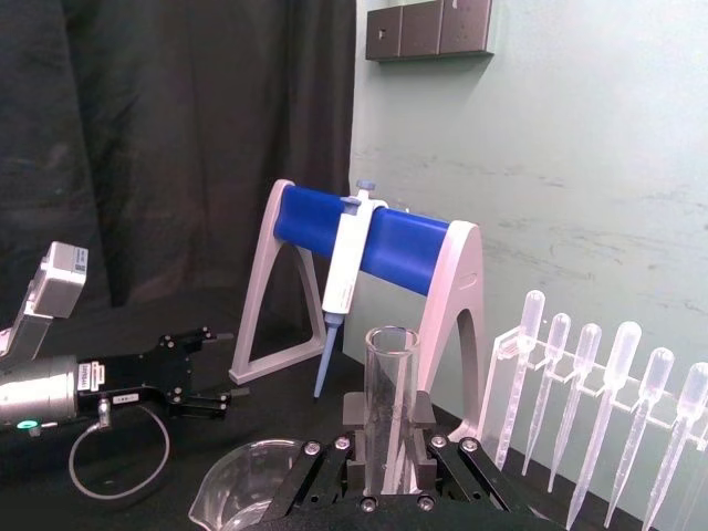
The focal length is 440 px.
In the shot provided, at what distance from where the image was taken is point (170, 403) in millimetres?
402

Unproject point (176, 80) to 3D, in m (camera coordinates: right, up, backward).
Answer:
(-0.308, 0.324, -0.752)

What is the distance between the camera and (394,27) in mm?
801

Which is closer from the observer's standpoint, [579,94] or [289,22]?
[579,94]

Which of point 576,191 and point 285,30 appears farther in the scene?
point 285,30

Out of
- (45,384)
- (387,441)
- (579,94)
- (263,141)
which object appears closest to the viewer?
(387,441)

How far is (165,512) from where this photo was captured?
1.331ft

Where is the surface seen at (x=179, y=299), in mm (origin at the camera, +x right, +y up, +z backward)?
(-341, -65, -854)

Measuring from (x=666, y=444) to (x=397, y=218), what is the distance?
1.961 feet

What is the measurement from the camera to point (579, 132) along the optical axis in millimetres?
668

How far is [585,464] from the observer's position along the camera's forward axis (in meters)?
0.347

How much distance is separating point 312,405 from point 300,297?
491 mm

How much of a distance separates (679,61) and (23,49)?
88.6cm

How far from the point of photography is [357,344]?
114.7 cm

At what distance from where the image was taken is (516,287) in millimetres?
794

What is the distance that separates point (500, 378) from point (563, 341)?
0.065 metres

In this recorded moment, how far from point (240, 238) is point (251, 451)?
25.12 inches

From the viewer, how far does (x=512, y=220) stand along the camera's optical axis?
0.771m

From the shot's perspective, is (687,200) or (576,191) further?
(576,191)

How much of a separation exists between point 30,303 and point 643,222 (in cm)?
74.0

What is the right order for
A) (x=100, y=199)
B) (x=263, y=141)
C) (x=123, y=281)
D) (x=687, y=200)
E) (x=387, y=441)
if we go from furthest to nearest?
(x=263, y=141) → (x=123, y=281) → (x=100, y=199) → (x=687, y=200) → (x=387, y=441)

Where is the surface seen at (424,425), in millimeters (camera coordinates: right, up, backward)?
(23, -53, -143)

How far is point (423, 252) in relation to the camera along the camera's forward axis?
1.344ft
